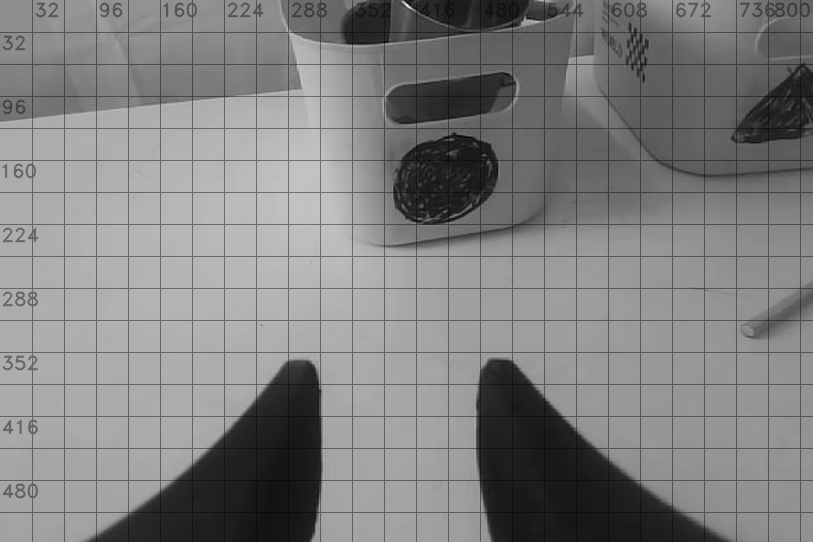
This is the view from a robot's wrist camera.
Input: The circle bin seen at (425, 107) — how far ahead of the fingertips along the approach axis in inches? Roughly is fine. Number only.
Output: 12
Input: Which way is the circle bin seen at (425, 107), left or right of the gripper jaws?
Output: right
